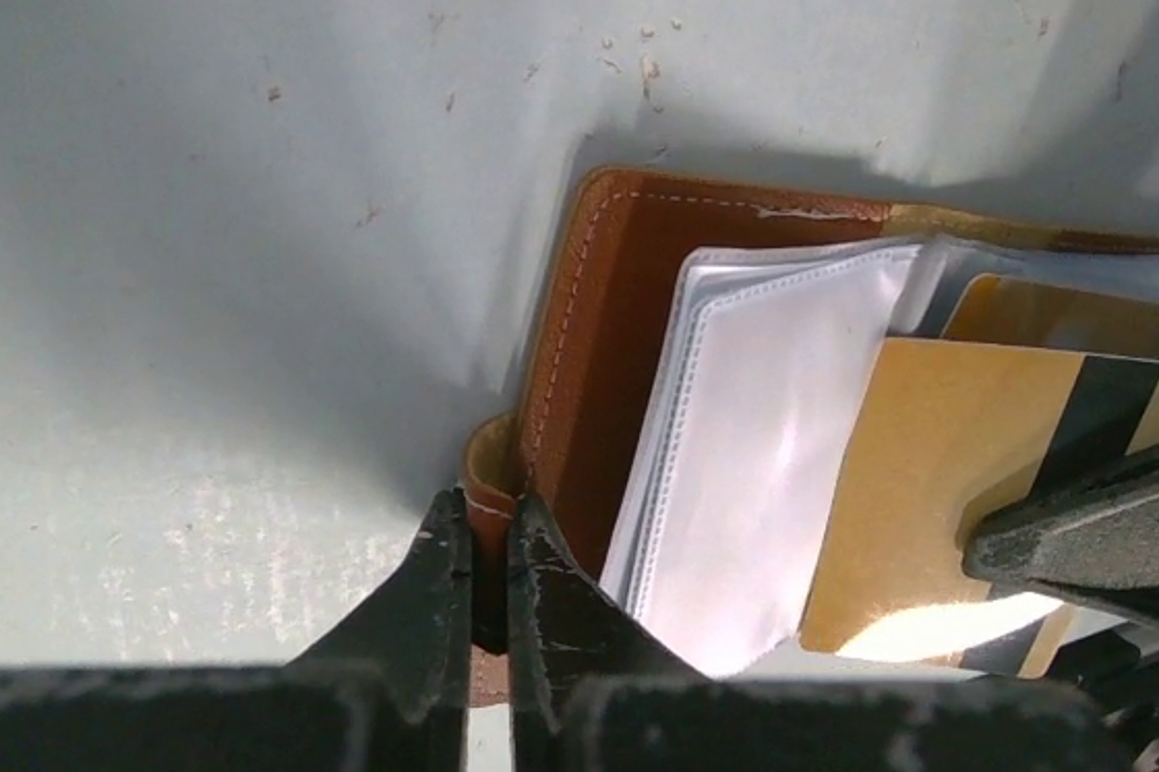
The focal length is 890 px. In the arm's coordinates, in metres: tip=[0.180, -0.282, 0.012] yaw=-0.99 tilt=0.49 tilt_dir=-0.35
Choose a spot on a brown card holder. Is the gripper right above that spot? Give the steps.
Brown card holder: pixel (553, 448)
Where the gripper would land: (486, 498)
Gap right in the image ~ 0.011 m
Gap up in the image ~ 0.011 m
Image right, in the arm's axes = (cos(yaw), sin(yaw)) = (cos(-0.99), sin(-0.99)) = (0.549, -0.836)
Image up, in the arm's axes = (-sin(yaw), cos(yaw)) = (0.836, 0.549)
Move = gap right * image right + gap up * image up = 0.011 * (0.549, -0.836) + 0.011 * (0.836, 0.549) = (0.015, -0.003) m
New position = tip + move = (0.180, -0.282) + (0.015, -0.003) = (0.195, -0.285) m
Length of the move = sqrt(0.015**2 + (-0.003)**2) = 0.015 m
Lined up (within 0.02 m)? 0.015 < 0.02, so yes
